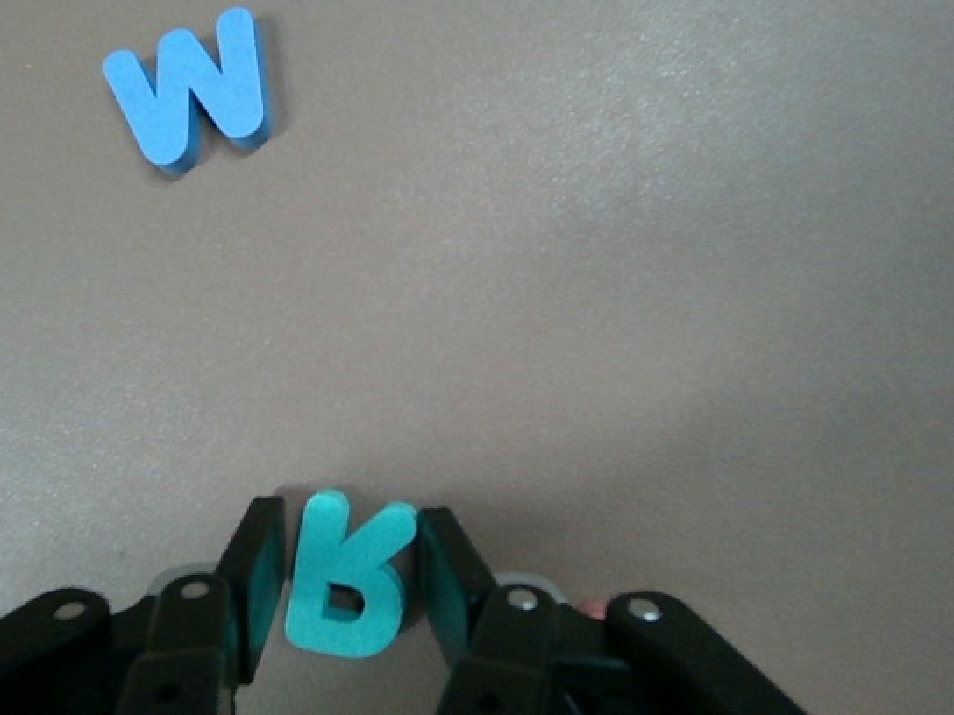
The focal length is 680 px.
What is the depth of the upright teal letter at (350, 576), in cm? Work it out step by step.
True size ≈ 2.7 cm
Edges: (338, 655), (358, 527)
Apparent size = √((358 − 338)² + (655 − 527)²) = 130 px
Depth = focal length × true size ÷ apparent size = 680 × 2.7 ÷ 130 = 14.1 cm
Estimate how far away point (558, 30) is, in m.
0.159
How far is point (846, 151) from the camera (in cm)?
15.1
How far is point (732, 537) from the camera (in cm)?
14.7
